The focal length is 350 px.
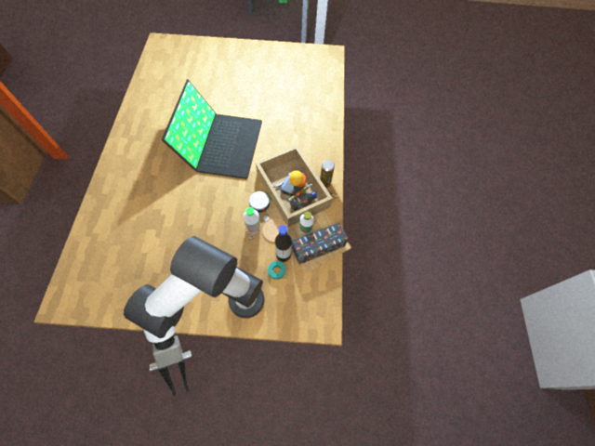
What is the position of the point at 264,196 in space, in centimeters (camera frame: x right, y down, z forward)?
(-13.6, -10.9, 143.3)

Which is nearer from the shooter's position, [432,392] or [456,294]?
[432,392]

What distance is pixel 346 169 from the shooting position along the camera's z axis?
2.579m

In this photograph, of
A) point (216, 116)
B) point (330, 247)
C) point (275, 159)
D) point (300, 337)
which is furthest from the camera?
point (216, 116)

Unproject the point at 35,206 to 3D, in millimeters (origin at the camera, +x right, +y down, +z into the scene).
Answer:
(-1787, -111, 2370)

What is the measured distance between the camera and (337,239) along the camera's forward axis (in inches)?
51.61

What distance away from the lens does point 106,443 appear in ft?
5.805

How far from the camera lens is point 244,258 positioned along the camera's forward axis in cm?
134.7

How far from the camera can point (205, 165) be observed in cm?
152.5

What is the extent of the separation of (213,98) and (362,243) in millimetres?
1278

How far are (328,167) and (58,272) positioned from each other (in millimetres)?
1105

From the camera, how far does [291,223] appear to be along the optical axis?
1.398 meters

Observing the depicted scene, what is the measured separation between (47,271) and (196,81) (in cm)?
151.7

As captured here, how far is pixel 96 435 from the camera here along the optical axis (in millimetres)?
1784

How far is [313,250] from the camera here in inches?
50.70

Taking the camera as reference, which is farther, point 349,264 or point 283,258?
point 349,264

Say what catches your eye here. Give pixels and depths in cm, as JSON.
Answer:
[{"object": "bottle", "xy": [252, 221], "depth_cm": 130.4}, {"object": "coaster", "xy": [272, 229], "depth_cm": 140.1}]

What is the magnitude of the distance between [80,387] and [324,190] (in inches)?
67.48
